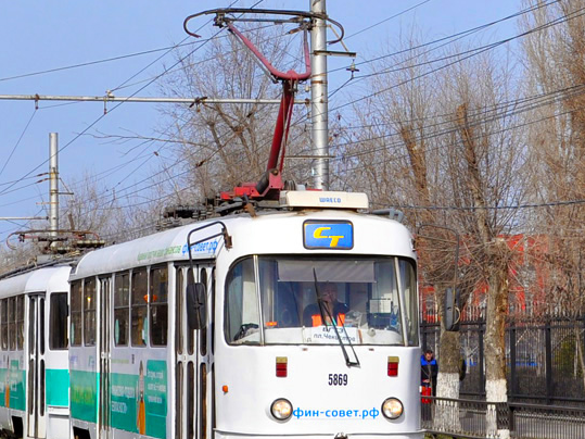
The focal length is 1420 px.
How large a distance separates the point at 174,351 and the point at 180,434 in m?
0.87

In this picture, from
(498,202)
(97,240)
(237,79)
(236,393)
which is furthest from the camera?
(237,79)

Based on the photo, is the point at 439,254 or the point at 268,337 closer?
the point at 268,337

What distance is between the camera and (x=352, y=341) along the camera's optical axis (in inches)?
548

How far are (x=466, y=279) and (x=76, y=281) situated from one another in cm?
1564

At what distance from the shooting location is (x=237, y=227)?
1414 centimetres

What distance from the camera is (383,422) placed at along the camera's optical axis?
13.9 m

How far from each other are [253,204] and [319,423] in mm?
2353

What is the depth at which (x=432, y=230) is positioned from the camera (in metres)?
32.8

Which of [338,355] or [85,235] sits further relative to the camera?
[85,235]

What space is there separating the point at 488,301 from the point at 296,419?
1798 centimetres

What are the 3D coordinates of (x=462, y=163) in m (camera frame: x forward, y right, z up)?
(32.78, 3.94, 1.29)

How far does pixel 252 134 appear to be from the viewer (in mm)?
35648

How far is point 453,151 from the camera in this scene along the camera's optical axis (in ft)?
108

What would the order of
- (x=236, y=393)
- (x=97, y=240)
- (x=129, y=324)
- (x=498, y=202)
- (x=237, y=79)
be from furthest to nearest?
(x=237, y=79)
(x=498, y=202)
(x=97, y=240)
(x=129, y=324)
(x=236, y=393)

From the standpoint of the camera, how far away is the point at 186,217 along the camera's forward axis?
17403mm

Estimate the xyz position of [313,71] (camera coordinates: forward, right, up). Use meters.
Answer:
(20.18, 0.29, 2.11)

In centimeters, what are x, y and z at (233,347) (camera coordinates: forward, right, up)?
(1371, -57, -123)

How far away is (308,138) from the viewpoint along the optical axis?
3705cm

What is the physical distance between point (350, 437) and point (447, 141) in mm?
20308

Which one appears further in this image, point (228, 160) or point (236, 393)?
point (228, 160)

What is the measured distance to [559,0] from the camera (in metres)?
36.7

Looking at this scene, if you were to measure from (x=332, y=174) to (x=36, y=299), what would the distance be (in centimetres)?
1456
